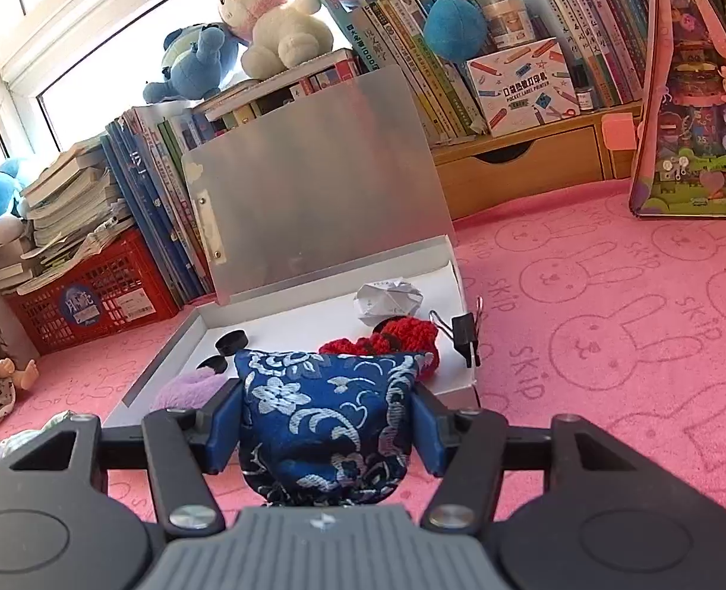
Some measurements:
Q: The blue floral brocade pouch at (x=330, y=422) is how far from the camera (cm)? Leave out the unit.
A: 11.4
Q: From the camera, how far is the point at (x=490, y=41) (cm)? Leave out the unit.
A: 45.2
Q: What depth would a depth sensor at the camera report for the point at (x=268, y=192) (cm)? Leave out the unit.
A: 52.9
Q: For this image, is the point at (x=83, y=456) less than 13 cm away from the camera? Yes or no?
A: yes
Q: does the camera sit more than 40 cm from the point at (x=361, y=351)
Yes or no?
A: no
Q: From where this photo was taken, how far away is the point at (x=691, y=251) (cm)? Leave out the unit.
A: 30.4
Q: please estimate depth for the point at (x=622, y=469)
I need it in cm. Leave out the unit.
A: 7.0
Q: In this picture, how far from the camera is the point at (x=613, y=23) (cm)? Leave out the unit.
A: 40.6
